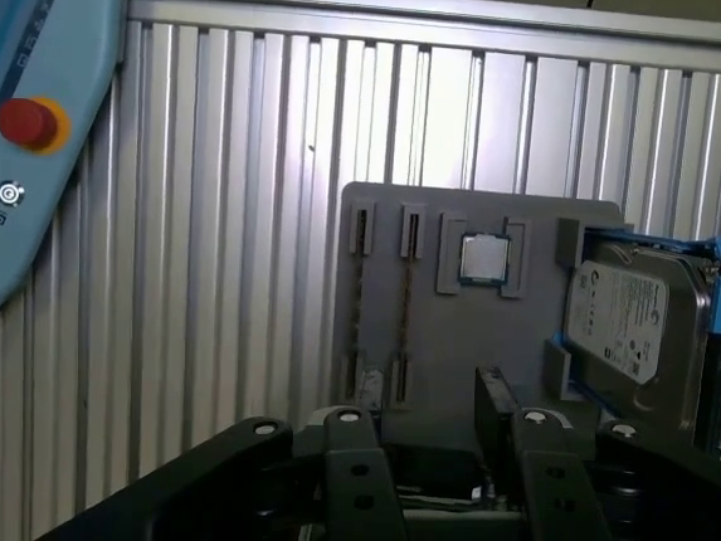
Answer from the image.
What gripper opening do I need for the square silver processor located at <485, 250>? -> Roughly 3.4cm
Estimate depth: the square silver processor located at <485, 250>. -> Roughly 35.4cm
